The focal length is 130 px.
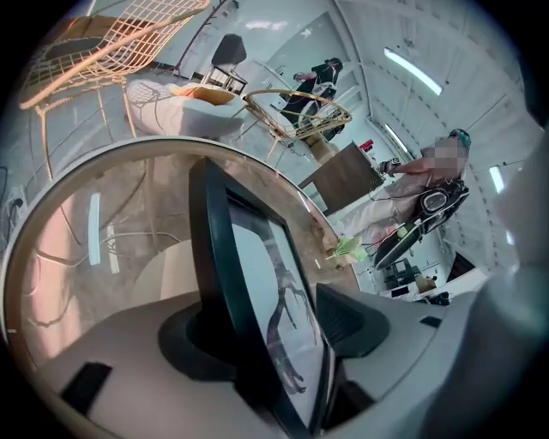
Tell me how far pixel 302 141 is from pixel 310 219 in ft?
12.68

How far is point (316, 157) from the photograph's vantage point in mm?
3321

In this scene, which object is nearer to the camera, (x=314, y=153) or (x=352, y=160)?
(x=352, y=160)

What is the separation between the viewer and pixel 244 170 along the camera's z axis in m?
0.24

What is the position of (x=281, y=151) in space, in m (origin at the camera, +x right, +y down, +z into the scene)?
(0.091, -0.983, 1.745)

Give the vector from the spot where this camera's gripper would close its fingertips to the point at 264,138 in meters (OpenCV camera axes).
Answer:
(-0.154, -1.139, 1.461)

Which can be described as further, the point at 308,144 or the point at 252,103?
the point at 308,144

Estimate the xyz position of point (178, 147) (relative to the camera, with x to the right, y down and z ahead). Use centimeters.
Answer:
(-14.1, -10.5, 14.9)

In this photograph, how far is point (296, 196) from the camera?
30.8 centimetres

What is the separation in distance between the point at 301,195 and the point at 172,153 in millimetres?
272

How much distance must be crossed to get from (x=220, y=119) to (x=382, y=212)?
3.997ft

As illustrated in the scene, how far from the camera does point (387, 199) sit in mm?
782

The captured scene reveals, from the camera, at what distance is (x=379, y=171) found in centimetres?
88.0

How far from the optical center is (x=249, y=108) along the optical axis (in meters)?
0.51

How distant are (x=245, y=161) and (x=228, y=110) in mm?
680

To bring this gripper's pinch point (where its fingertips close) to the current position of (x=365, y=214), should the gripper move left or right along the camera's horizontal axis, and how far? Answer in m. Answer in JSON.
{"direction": "right", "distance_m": 0.691}

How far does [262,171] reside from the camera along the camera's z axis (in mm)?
257

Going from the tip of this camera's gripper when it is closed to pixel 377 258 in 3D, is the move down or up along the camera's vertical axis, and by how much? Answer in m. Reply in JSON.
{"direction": "down", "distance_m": 0.244}

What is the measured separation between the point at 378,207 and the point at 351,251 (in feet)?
2.63

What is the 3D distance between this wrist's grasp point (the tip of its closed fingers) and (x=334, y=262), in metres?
0.28

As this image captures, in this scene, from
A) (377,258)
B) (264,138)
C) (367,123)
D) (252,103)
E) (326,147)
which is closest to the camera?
(252,103)

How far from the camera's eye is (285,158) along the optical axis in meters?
1.68

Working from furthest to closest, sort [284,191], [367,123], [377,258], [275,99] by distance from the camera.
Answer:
[367,123] > [275,99] > [377,258] > [284,191]

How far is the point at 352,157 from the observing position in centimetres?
100.3

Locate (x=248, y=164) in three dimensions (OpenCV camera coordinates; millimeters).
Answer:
(-53, -107, 237)

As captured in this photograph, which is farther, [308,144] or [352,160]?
[308,144]

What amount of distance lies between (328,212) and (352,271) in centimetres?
98.4
